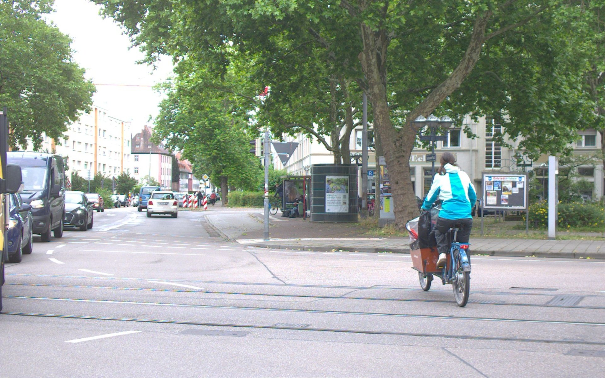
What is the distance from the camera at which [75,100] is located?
7782 centimetres

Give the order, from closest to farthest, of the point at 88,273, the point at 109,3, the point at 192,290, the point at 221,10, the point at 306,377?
the point at 306,377 → the point at 192,290 → the point at 88,273 → the point at 109,3 → the point at 221,10

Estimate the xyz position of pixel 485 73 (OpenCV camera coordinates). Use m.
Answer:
(7.34, -4.39, 42.83)

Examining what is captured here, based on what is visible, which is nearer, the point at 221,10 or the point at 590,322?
the point at 590,322

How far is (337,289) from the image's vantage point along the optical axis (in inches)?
568

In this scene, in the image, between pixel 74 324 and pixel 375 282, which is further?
pixel 375 282

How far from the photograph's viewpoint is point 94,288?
14.2 m

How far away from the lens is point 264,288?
47.9ft

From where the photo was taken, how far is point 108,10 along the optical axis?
33.1 metres

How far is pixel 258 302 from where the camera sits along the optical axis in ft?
41.6

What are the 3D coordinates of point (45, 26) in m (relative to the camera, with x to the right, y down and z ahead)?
(-16.91, -10.49, 71.68)

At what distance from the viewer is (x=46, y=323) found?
35.3 ft

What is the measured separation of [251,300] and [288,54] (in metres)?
38.5

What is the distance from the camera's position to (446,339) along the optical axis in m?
9.89

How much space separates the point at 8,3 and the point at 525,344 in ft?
228

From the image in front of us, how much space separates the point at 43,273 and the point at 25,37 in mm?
62145

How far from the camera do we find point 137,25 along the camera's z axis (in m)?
34.8

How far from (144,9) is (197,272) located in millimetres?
18775

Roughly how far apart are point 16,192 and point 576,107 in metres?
31.0

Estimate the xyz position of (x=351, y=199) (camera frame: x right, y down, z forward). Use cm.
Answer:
(236, 64, 5012)

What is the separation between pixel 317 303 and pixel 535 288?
3.98 m

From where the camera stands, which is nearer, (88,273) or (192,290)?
(192,290)

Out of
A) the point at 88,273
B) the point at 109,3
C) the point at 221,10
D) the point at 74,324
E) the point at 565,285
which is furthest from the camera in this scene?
the point at 221,10
